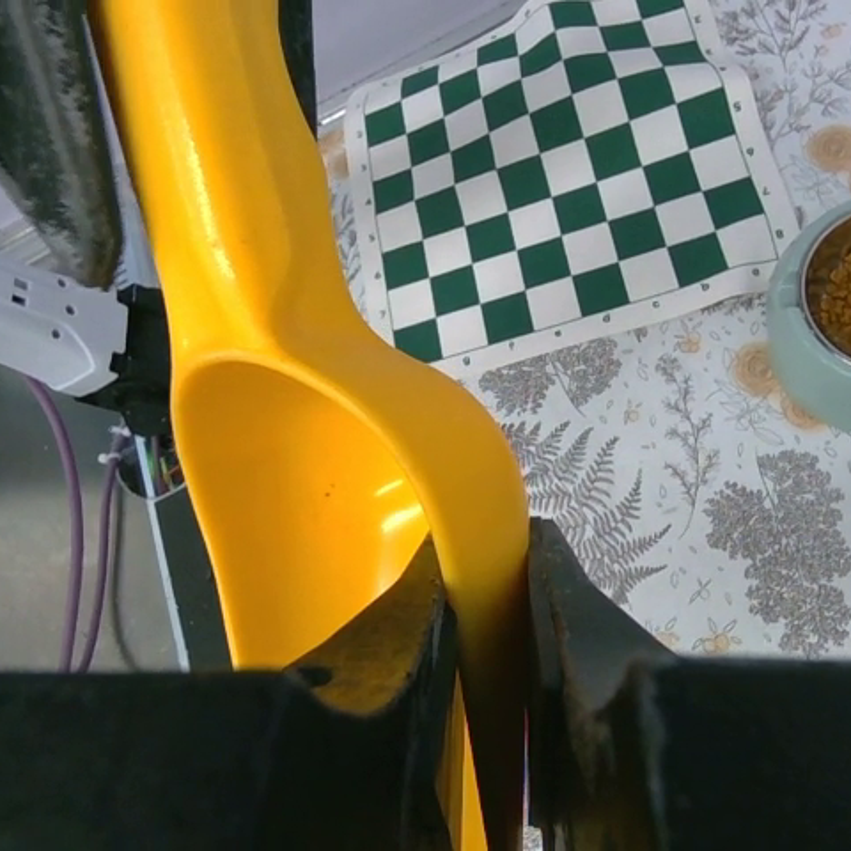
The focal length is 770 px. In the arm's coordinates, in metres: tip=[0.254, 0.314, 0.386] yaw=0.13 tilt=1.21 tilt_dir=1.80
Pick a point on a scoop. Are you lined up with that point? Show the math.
Scoop: at (346, 452)
Where the gripper would land if lowered straight down: (497, 528)
Offset right in the picture ≈ -0.025 m
Offset up in the picture ≈ 0.013 m
Picture right, in the arm's axes = (cos(yaw), sin(yaw)) = (cos(0.13), sin(0.13)) = (0.992, 0.130)
Picture up, in the arm's axes = (-sin(yaw), cos(yaw)) = (-0.130, 0.992)
Move = offset right * picture right + offset up * picture up = -0.025 * (0.992, 0.130) + 0.013 * (-0.130, 0.992) = (-0.026, 0.010) m
New position = tip + move = (0.254, 0.314) + (-0.026, 0.010) = (0.228, 0.324) m
Length of the move = sqrt((-0.026)^2 + 0.010^2) = 0.028 m
Lined up (within 0.02 m)? 0.028 >= 0.02, so no
